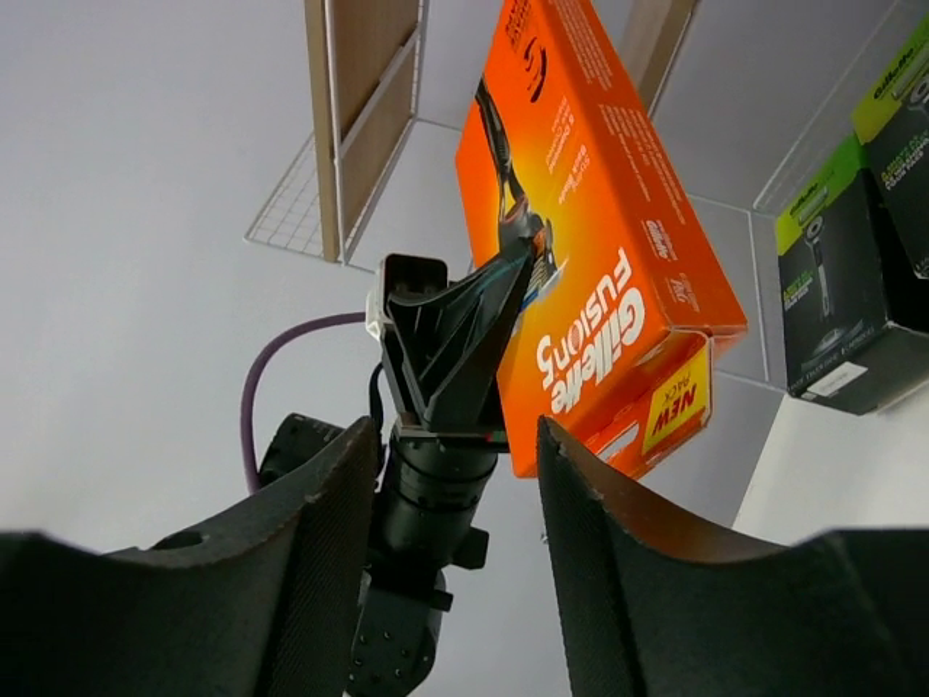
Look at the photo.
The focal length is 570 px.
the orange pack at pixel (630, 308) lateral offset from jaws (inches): 1.8 to the right
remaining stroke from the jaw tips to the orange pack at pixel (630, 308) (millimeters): 20
